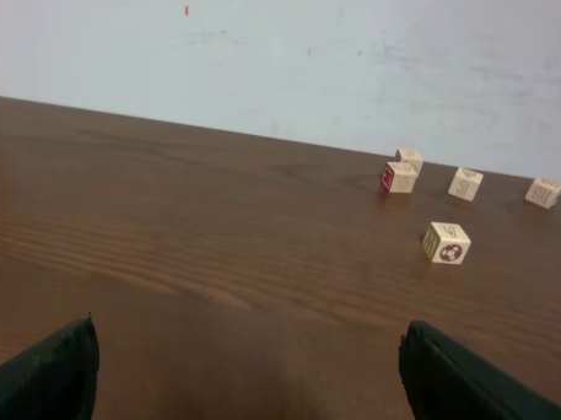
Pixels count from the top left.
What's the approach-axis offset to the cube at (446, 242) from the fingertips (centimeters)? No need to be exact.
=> 26 centimeters more.
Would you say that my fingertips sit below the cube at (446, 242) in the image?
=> Yes.
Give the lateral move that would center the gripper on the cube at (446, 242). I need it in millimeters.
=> Should be 187 millimeters to the right.
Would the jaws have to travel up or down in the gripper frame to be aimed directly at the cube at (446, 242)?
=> Move down.
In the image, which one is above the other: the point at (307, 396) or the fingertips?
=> The fingertips appear above the point at (307, 396) in the image.
